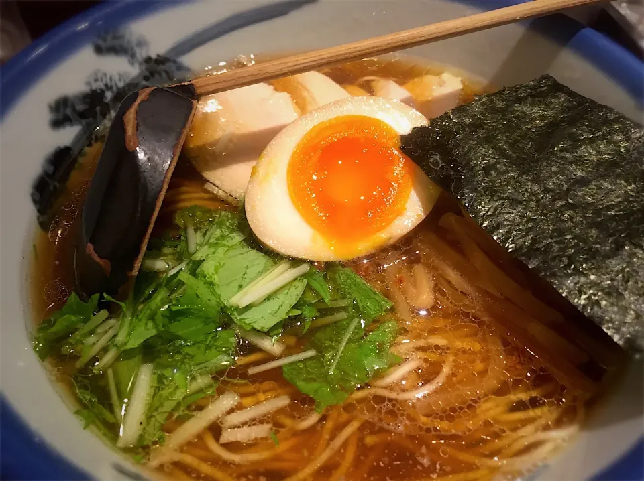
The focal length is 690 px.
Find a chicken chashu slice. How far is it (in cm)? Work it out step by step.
Location: (235, 132)
Endpoints: (200, 173), (274, 90)
Apparent size = √((274 - 200)² + (173 - 90)²) = 111 px
True size ≈ 3.6 cm
Distance = focal length × true size / apparent size = 690 × 3.6 / 111 = 22.4 cm
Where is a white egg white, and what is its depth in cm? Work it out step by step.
Location: (286, 215)
Endpoints: (251, 227), (426, 122)
Apparent size = √((426 - 251)² + (227 - 122)²) = 204 px
True size ≈ 5.8 cm
Distance = focal length × true size / apparent size = 690 × 5.8 / 204 = 19.6 cm
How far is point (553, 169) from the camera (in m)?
0.180
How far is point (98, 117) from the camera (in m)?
0.213
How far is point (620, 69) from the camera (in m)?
0.194
